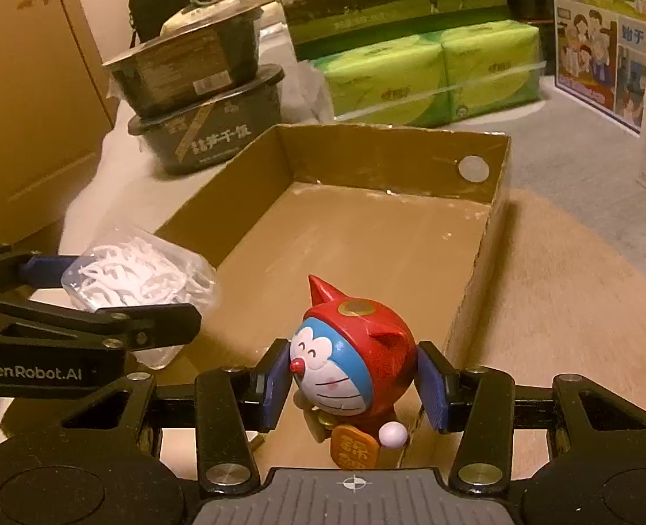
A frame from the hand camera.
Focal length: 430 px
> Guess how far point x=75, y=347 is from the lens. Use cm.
About 11.2 cm
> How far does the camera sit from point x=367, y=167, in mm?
About 363 mm
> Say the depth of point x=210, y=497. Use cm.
About 5.6 cm
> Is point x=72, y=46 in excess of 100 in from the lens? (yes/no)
No
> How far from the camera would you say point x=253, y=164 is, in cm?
About 36.4 cm
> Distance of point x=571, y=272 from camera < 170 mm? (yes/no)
No
